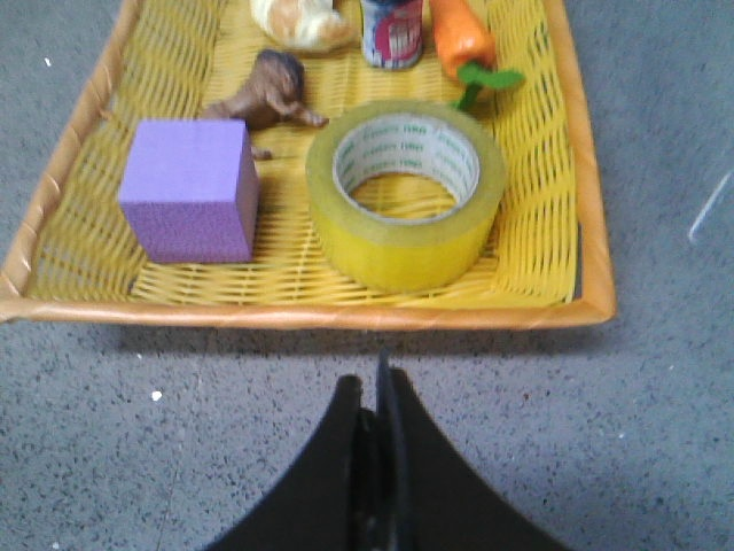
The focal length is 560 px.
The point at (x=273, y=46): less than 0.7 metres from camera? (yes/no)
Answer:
yes
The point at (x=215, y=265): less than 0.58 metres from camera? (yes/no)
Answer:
yes
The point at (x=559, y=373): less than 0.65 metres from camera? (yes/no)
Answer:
yes
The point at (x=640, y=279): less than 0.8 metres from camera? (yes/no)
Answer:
yes
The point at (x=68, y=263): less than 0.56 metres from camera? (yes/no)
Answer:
yes
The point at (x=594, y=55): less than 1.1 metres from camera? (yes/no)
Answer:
yes
